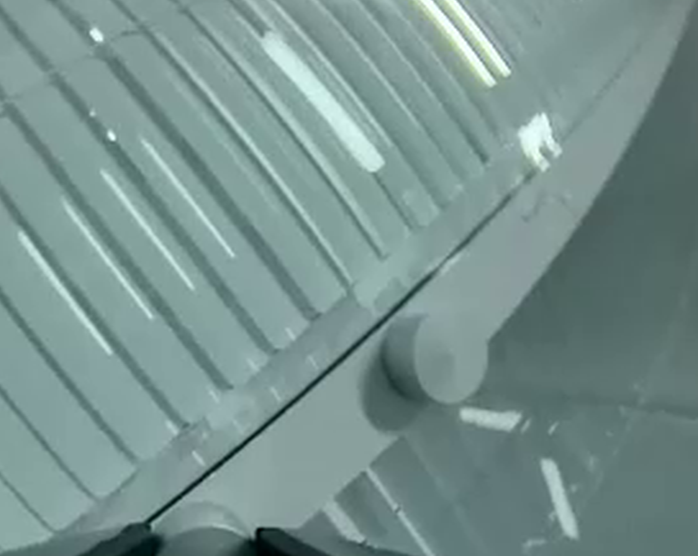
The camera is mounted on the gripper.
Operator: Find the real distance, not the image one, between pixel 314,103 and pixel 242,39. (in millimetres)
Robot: The straight-line distance between pixel 314,103 and pixel 242,39 is 41 millimetres.
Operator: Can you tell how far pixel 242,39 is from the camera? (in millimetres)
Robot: Looking through the camera, pixel 242,39 is about 155 millimetres away.
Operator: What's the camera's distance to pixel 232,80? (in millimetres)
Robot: The distance between the lens and pixel 232,80 is 150 millimetres.
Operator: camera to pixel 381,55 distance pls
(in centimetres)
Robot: Relative to the camera, pixel 381,55 sits at a depth of 18.6 centimetres.
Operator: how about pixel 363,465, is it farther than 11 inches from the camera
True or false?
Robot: false
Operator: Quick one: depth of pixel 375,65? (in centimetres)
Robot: Pixel 375,65 lies at roughly 18.4 centimetres from the camera.
